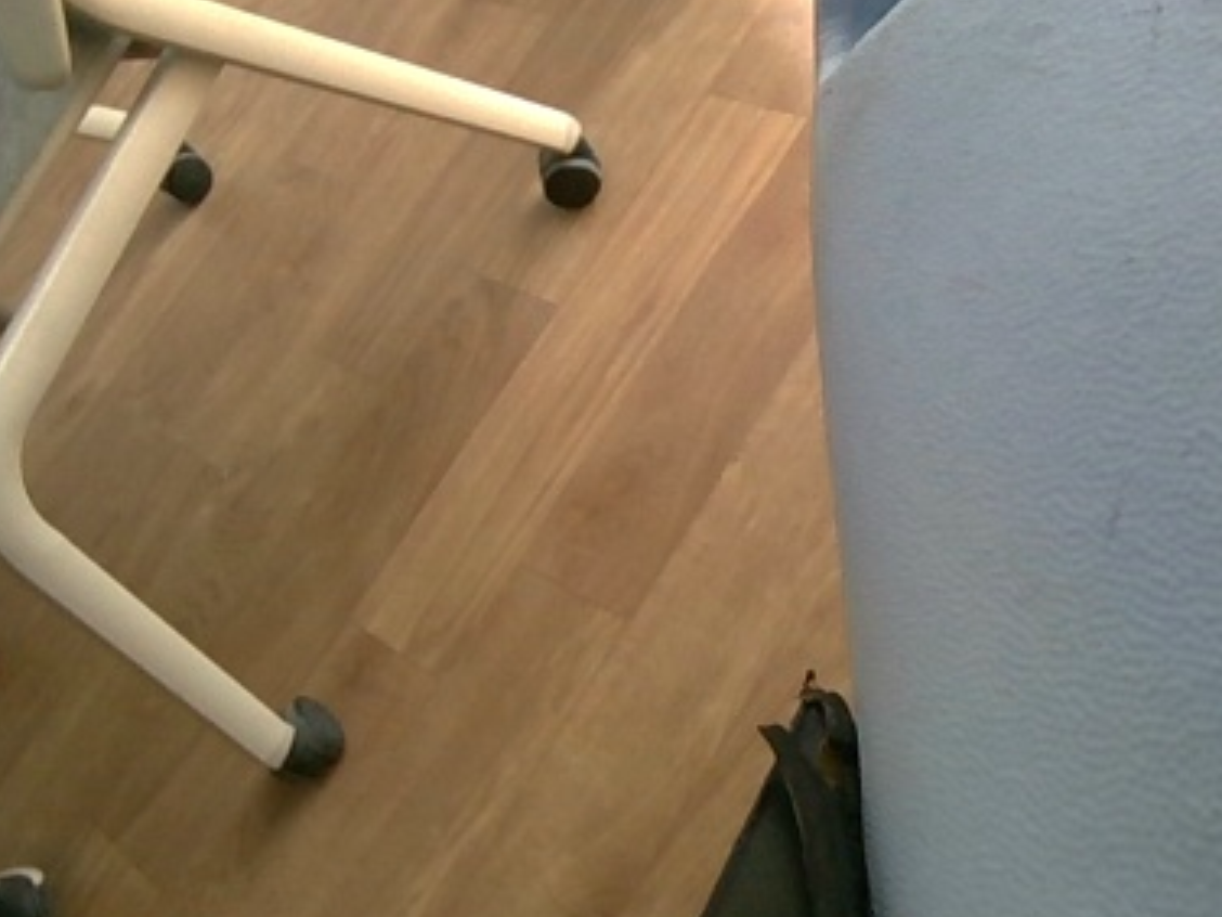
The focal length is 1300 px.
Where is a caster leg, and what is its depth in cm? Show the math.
Location: (316, 749)
Opposite edges: (307, 779), (320, 702)
Apparent size = sqrt((320 - 307)^2 + (779 - 702)^2) = 78 px
Real size ≈ 5.1 cm
Distance = focal length * real size / apparent size = 1300 * 5.1 / 78 = 85.0 cm
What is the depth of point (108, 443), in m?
1.147
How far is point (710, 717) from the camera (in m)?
0.804
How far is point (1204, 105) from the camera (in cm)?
6.4
